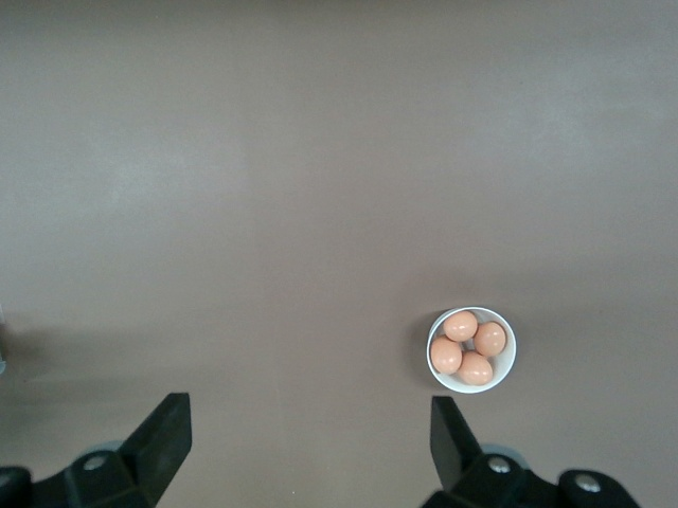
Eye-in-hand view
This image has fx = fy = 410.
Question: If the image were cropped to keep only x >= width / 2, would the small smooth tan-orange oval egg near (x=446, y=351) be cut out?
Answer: no

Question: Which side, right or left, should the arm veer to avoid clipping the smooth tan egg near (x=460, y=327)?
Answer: left

